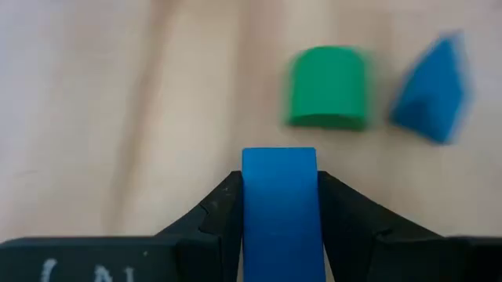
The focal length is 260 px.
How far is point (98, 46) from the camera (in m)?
0.117
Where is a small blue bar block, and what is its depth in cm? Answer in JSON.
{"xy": [280, 205], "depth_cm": 8.6}
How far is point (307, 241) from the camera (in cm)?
8.3
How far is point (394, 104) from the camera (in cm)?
10.2
